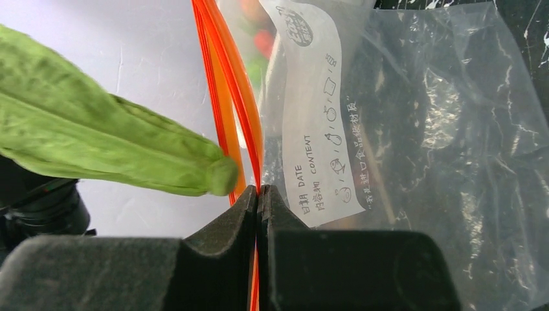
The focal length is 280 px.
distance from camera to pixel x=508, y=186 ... 0.248 metres
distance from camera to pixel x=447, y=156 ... 0.297 metres
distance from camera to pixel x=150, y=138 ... 0.158 metres
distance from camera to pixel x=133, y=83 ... 0.624 metres
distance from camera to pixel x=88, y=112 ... 0.155 metres
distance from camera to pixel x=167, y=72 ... 0.654 metres
